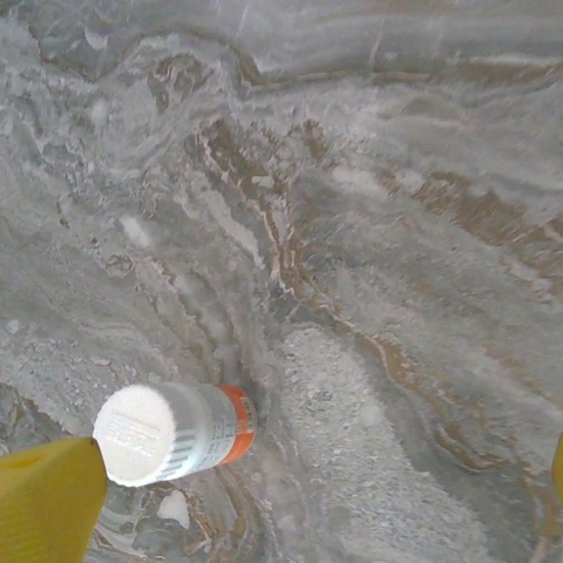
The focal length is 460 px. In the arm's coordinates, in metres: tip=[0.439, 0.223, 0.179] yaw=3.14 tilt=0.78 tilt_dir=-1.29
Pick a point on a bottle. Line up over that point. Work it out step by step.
Bottle: pixel (176, 432)
Spot straight below the gripper: (409, 434)
Gap right in the image ≈ -0.085 m
Gap up in the image ≈ 0.004 m
Image right, in the arm's axes = (cos(yaw), sin(yaw)) = (cos(3.14), sin(3.14)) = (-1.000, 0.002)
Image up, in the arm's axes = (-sin(yaw), cos(yaw)) = (-0.002, -1.000)
Move = gap right × image right + gap up × image up = -0.085 × (-1.000, 0.002) + 0.004 × (-0.002, -1.000) = (0.085, -0.004) m
Target = tip + move = (0.439, 0.223) + (0.085, -0.004) = (0.524, 0.219) m
Length of the move = √(0.085² + (-0.004)²) = 0.085 m
Lined up before the move (within 0.02 m)? 0.085 ≥ 0.02, so no
